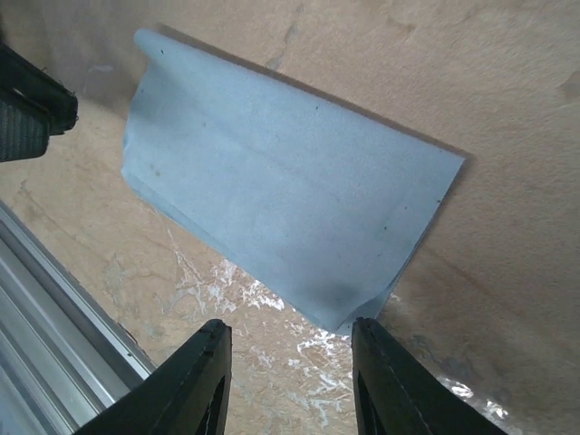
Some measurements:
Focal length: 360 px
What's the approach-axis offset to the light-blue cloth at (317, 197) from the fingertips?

4.1 cm

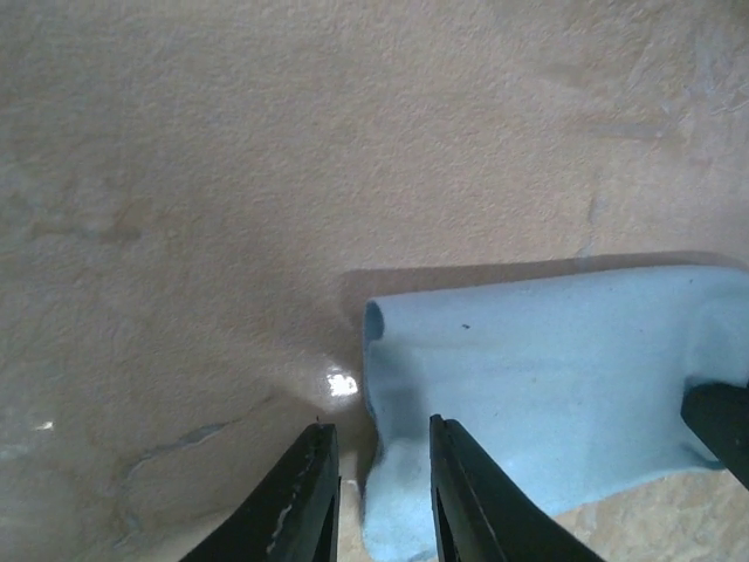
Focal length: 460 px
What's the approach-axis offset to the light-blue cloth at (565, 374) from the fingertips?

2.4 cm

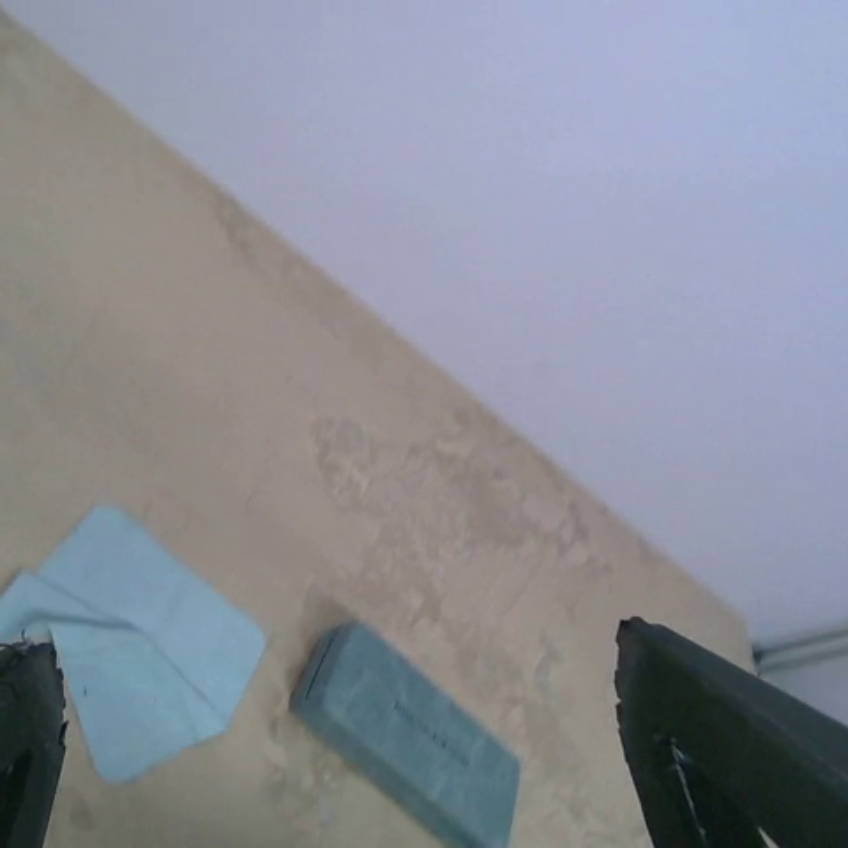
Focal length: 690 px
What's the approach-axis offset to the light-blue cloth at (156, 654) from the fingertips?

21.3 cm

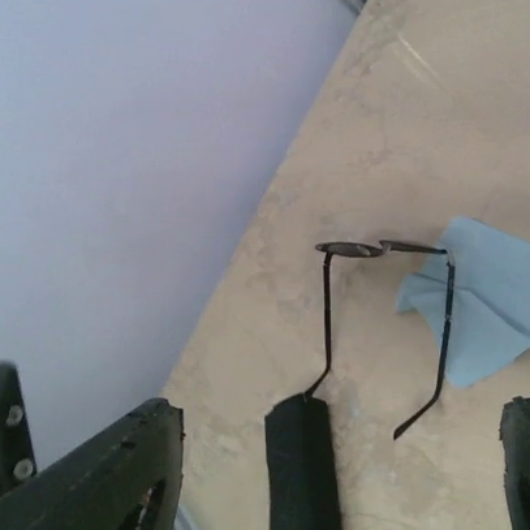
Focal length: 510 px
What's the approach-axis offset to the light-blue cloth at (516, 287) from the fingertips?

24.9 cm

